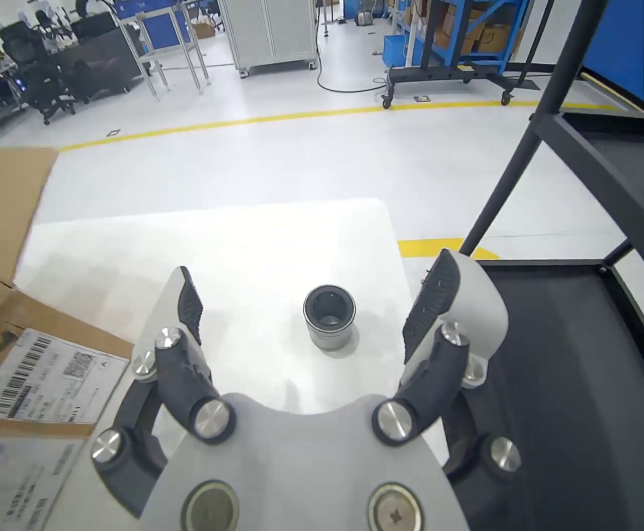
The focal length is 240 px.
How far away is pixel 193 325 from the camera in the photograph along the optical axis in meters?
0.097

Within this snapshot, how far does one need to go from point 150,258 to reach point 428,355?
1.436 ft

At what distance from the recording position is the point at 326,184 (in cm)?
150.3

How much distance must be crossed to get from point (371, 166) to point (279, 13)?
2375mm

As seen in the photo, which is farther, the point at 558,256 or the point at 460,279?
the point at 558,256

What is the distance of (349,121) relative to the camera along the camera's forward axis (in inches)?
77.61

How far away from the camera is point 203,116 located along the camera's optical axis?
2.396 metres

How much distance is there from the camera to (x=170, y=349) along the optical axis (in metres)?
0.077

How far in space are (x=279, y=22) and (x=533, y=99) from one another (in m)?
2.667

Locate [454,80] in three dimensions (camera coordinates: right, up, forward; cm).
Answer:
(143.0, 178.3, 227.5)

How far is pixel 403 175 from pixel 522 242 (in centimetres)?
72.6

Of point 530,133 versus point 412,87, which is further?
point 412,87

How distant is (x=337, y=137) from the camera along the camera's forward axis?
183.9cm

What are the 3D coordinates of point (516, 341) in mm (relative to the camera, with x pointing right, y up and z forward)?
(403, -167, 448)

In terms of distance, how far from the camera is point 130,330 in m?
0.317

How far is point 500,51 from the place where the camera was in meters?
2.327

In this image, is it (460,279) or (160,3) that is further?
(160,3)

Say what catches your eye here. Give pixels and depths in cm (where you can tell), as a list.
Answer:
- black metal rack [553,327]: 45.3 cm
- small dark metal cylinder [329,323]
- white label [46,372]
